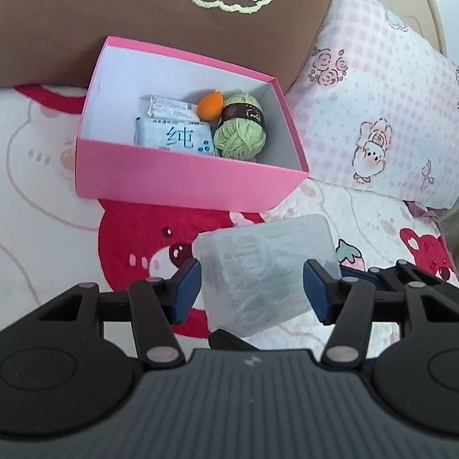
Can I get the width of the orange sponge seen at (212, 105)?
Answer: 4.0 cm
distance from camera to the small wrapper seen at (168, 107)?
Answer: 46.0 cm
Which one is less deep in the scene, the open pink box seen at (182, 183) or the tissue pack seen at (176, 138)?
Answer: the open pink box
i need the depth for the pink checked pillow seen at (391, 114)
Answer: 57.4 cm
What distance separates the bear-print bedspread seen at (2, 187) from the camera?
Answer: 28.5 cm
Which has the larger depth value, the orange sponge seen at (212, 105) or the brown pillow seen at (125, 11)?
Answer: the orange sponge
